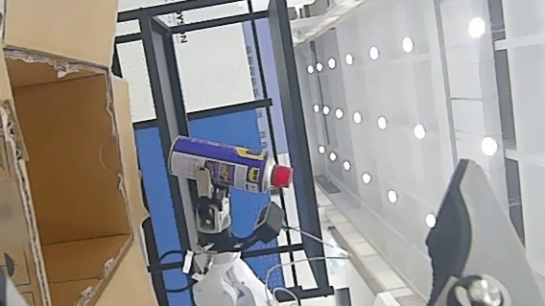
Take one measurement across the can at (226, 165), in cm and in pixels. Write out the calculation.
True span ≈ 19.1 cm
Opposite edges: (170, 154), (290, 178)
Span in the image = √((290 - 170)² + (178 - 154)²) = 122 px
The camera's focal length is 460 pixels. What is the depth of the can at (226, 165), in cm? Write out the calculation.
Depth = focal length × true span / span in the image = 460 × 19.1 / 122 = 72.0 cm
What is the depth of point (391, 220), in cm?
658.4
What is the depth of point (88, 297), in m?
0.427
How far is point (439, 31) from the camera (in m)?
5.536
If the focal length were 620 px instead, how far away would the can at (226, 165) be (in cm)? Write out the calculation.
Depth = focal length × true span / span in the image = 620 × 19.1 / 122 = 97.1 cm
